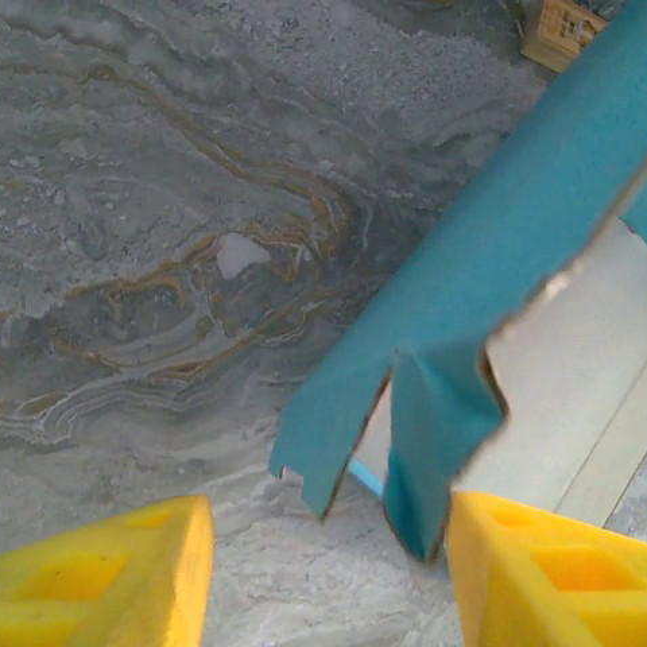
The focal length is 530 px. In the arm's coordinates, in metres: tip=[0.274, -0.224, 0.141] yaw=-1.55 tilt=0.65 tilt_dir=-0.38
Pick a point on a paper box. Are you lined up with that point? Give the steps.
Paper box: pixel (534, 343)
Going straight down, the gripper lands at: (239, 456)
Gap right in the image: about 0.142 m
Gap up in the image: about 0.050 m
Image right, in the arm's axes = (cos(yaw), sin(yaw)) = (cos(-1.55), sin(-1.55)) = (0.021, -1.000)
Image up, in the arm's axes = (-sin(yaw), cos(yaw)) = (1.000, 0.021)
Move = gap right * image right + gap up * image up = 0.142 * (0.021, -1.000) + 0.050 * (1.000, 0.021) = (0.053, -0.141) m
Target = tip + move = (0.274, -0.224) + (0.053, -0.141) = (0.327, -0.365) m
Length of the move = sqrt(0.053^2 + (-0.141)^2) = 0.151 m
Lined up (within 0.02 m)? 0.151 >= 0.02, so no
